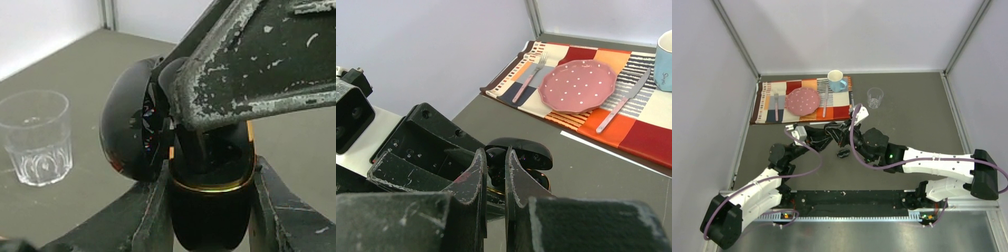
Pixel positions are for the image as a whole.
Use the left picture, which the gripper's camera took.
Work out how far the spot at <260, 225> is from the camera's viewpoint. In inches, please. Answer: about 3.5 inches
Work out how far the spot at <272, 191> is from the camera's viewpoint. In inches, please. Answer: about 4.2 inches
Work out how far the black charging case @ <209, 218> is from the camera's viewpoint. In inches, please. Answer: about 4.6 inches
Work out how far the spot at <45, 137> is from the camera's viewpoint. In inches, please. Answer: about 19.7 inches
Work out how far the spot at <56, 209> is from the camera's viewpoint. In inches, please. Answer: about 19.7 inches
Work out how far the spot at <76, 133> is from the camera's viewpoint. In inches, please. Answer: about 24.6 inches
